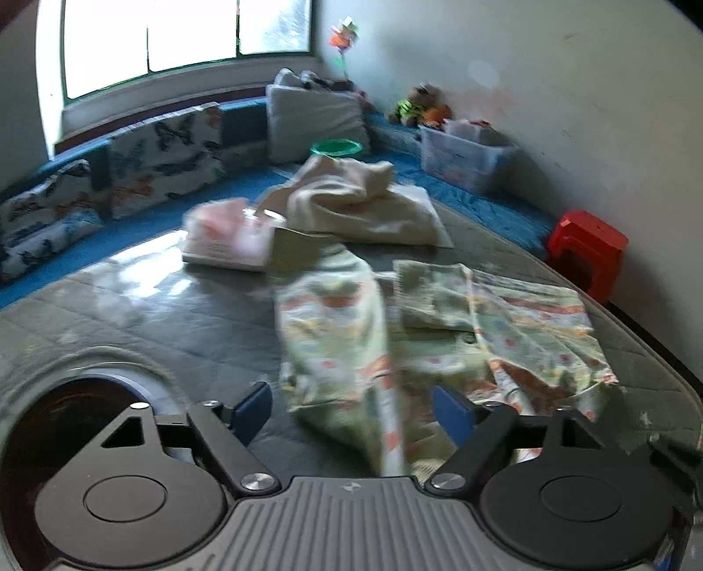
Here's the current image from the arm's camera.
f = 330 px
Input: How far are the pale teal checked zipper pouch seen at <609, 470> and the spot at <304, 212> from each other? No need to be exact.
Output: no pale teal checked zipper pouch in view
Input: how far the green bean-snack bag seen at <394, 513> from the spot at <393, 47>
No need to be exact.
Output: not visible
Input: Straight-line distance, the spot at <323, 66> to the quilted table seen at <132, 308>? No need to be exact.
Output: 275 cm
